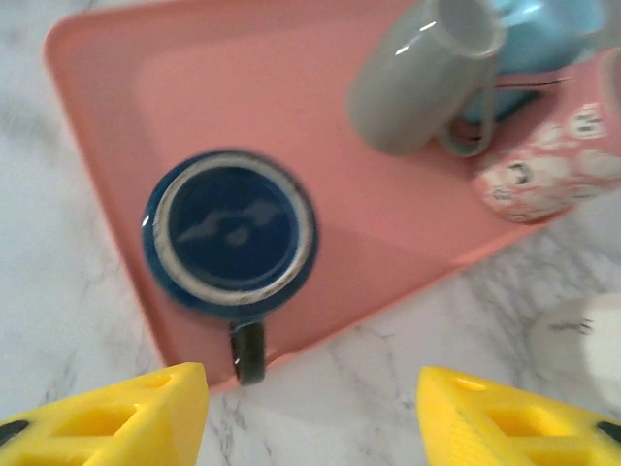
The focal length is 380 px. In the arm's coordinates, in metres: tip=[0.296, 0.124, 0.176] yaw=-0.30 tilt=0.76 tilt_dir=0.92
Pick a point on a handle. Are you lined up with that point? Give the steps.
Handle: at (246, 335)
Spot straight below the gripper: (247, 362)
Offset right in the picture ≈ -0.003 m
Offset up in the picture ≈ 0.014 m
Picture right, in the arm's axes = (cos(yaw), sin(yaw)) = (cos(-0.30), sin(-0.30)) = (0.955, -0.296)
Picture up, in the arm's axes = (-sin(yaw), cos(yaw)) = (0.296, 0.955)
Move = offset right × picture right + offset up × picture up = -0.003 × (0.955, -0.296) + 0.014 × (0.296, 0.955) = (0.001, 0.014) m
Target = tip + move = (0.296, 0.124) + (0.001, 0.014) = (0.297, 0.138) m
Length of the move = √(0.001² + 0.014²) = 0.014 m
Lined up (within 0.02 m)? 0.014 < 0.02, so yes
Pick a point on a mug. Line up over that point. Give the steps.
Mug: at (231, 238)
Spot straight below the gripper: (247, 362)
Offset right in the picture ≈ -0.015 m
Offset up in the picture ≈ 0.056 m
Picture right, in the arm's axes = (cos(yaw), sin(yaw)) = (cos(-0.30), sin(-0.30)) = (0.955, -0.296)
Picture up, in the arm's axes = (-sin(yaw), cos(yaw)) = (0.296, 0.955)
Move = offset right × picture right + offset up × picture up = -0.015 × (0.955, -0.296) + 0.056 × (0.296, 0.955) = (0.002, 0.058) m
Target = tip + move = (0.296, 0.124) + (0.002, 0.058) = (0.298, 0.182) m
Length of the move = √(0.002² + 0.058²) = 0.058 m
Lined up already (within 0.02 m)? 0.058 ≥ 0.02, so no
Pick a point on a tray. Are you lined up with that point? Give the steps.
Tray: at (162, 83)
Spot straight below the gripper: (247, 362)
Offset right in the picture ≈ -0.064 m
Offset up in the picture ≈ 0.189 m
Picture right, in the arm's axes = (cos(yaw), sin(yaw)) = (cos(-0.30), sin(-0.30)) = (0.955, -0.296)
Picture up, in the arm's axes = (-sin(yaw), cos(yaw)) = (0.296, 0.955)
Move = offset right × picture right + offset up × picture up = -0.064 × (0.955, -0.296) + 0.189 × (0.296, 0.955) = (-0.005, 0.199) m
Target = tip + move = (0.296, 0.124) + (-0.005, 0.199) = (0.291, 0.323) m
Length of the move = √((-0.005)² + 0.199²) = 0.199 m
Lined up (within 0.02 m)? 0.199 ≥ 0.02, so no
